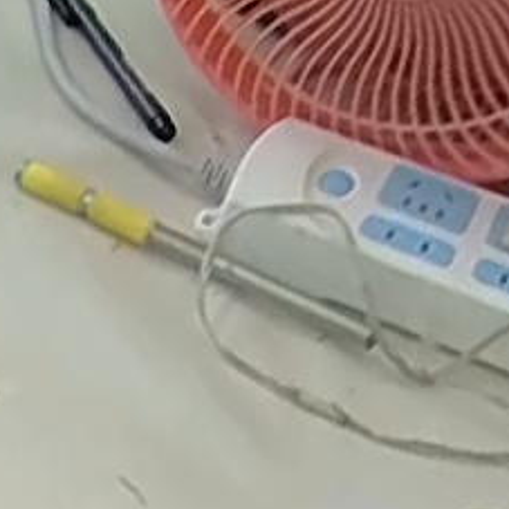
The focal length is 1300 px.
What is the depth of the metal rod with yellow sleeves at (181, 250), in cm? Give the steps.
Endpoints: (19, 168), (369, 345)
Physical size ≈ 14.4 cm
Size in the image = √((369 - 19)² + (345 - 168)²) = 392 px
Depth = focal length · physical size / size in the image = 1300 · 14.4 / 392 = 47.8 cm
